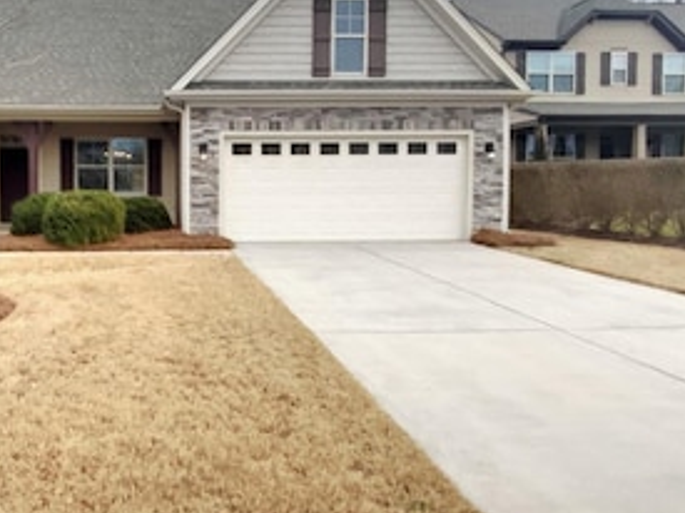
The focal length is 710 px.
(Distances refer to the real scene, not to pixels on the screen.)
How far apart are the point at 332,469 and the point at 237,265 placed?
24.4ft

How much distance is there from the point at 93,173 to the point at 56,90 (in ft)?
7.44

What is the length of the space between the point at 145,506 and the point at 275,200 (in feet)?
38.3

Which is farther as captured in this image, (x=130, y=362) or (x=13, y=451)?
(x=130, y=362)

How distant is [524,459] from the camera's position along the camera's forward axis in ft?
13.8

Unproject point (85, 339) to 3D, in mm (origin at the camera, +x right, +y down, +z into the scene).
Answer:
(-2246, 738, 5859)

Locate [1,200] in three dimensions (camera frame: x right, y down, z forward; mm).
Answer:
(-8785, -1435, 16718)

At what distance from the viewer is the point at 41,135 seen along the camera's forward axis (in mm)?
14920

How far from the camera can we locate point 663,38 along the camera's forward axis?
26.7 m

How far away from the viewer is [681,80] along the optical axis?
2710cm

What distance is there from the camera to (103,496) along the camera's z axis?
3.16 meters

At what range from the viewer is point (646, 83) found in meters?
26.4

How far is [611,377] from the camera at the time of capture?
592 cm

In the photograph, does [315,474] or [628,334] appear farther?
[628,334]

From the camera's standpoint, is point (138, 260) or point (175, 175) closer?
point (138, 260)

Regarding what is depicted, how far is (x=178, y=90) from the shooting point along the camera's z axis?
13663mm

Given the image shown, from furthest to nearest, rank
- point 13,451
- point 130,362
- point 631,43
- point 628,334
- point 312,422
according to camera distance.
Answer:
point 631,43 → point 628,334 → point 130,362 → point 312,422 → point 13,451

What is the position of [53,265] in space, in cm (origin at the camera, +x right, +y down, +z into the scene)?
(-445, 15, 1019)

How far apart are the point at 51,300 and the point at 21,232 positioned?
283 inches

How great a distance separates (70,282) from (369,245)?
702 centimetres

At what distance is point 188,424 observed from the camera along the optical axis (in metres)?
4.12

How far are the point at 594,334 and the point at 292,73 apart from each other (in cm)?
916

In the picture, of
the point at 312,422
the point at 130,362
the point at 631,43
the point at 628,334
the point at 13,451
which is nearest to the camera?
the point at 13,451
